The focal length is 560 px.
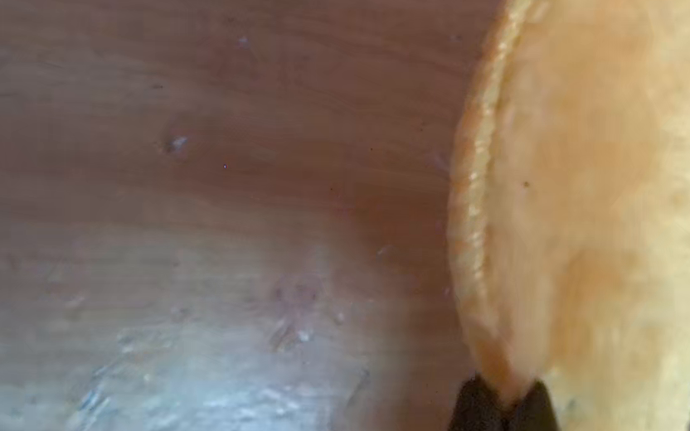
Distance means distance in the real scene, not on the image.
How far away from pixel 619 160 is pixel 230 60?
0.085m

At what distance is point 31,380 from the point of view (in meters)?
0.133

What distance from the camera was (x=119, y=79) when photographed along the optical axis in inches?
4.90

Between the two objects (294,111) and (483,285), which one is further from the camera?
(294,111)

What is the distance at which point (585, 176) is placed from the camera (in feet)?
0.267

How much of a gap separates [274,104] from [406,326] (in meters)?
0.062

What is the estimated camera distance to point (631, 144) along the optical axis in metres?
0.081

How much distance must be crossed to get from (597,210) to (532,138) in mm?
16

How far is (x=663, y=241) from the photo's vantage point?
87 mm

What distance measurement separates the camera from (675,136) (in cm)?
8.3

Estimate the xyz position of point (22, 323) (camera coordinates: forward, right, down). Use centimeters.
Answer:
(13.1, -5.7, 1.7)

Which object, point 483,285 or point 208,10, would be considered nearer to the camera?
point 483,285

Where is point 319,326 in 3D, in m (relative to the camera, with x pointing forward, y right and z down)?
(0.145, -0.004, 0.023)

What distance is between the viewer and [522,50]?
0.249 ft

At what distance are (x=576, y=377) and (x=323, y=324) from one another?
70mm

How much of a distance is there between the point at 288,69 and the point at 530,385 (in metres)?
0.081

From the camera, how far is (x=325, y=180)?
13.8 centimetres

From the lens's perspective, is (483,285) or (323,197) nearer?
(483,285)

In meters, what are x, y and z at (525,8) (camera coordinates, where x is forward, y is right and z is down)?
(0.074, 0.026, -0.028)

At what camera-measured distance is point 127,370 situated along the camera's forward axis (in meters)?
0.137
